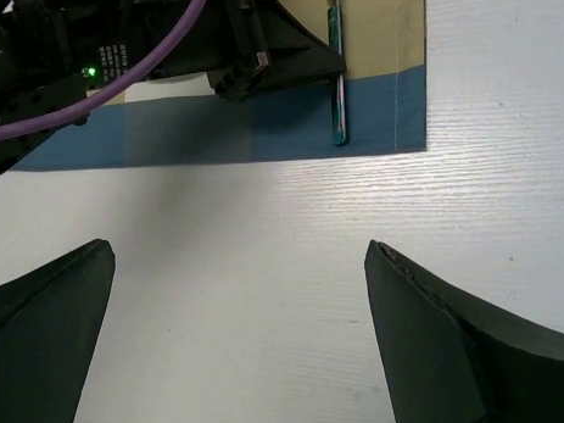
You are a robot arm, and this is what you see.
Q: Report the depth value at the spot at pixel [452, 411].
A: 8.8 cm
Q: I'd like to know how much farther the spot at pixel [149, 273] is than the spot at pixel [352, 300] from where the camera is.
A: 6.8 cm
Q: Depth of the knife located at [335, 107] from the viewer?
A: 39.6 cm
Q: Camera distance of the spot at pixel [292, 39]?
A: 36.0 cm
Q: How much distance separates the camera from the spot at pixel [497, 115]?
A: 35.8 cm
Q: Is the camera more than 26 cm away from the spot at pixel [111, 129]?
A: yes
